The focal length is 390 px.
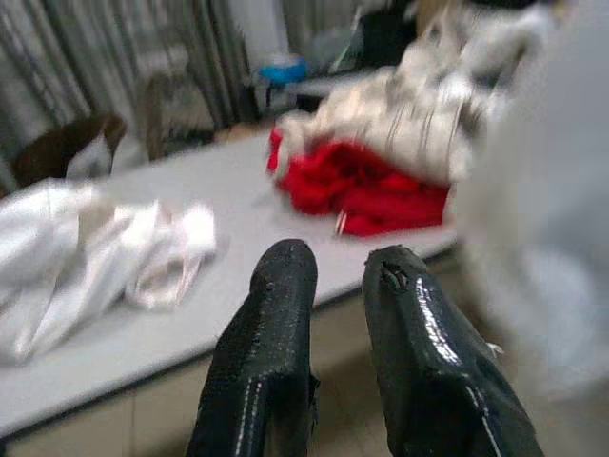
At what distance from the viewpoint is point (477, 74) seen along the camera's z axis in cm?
54.0

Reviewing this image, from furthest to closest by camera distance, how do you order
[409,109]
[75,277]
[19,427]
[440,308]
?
[409,109]
[75,277]
[19,427]
[440,308]

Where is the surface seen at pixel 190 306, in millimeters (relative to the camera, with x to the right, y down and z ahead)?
(-106, 70, 350)

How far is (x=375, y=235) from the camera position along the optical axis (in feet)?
1.33

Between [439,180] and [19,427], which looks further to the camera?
[439,180]

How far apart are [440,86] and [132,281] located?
460 millimetres

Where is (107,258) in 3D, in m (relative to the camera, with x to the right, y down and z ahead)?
(-0.184, 0.027, 0.352)

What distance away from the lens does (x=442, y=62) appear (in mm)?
556

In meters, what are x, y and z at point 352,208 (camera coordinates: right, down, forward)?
(0.052, -0.024, 0.442)

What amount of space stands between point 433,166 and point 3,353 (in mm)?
424

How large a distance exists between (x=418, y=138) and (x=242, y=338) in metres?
0.38

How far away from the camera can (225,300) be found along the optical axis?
350 millimetres

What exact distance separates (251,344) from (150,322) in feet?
1.02

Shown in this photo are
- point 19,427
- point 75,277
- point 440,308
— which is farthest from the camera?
point 75,277

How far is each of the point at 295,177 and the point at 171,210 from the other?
0.21 meters

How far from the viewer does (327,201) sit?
1.523 ft

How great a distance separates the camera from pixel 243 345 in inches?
2.47

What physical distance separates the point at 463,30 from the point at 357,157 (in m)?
0.28

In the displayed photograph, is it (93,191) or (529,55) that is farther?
(529,55)

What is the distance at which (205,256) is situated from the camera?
0.41m

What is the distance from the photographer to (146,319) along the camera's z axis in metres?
0.34

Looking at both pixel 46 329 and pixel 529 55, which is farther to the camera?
pixel 529 55

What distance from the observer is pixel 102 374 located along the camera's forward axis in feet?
0.97
